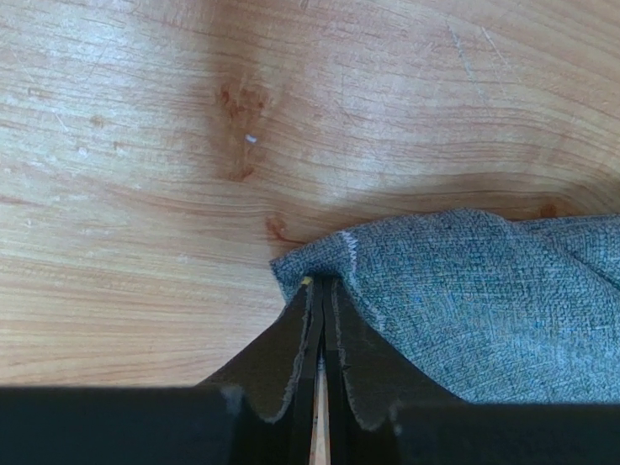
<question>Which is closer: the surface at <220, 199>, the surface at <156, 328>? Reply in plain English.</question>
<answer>The nearer one is the surface at <220, 199>.</answer>
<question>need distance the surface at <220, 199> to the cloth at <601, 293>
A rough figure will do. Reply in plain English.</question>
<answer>Straight line: 103 millimetres.</answer>
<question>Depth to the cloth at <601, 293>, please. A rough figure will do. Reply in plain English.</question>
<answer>Looks like 142 millimetres.</answer>
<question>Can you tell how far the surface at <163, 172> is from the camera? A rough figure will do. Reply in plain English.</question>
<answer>I'd say 133 millimetres.</answer>
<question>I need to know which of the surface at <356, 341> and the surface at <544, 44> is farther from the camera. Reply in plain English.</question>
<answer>The farther one is the surface at <544, 44>.</answer>
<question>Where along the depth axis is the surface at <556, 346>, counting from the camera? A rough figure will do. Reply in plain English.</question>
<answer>Somewhere near 148 millimetres.</answer>
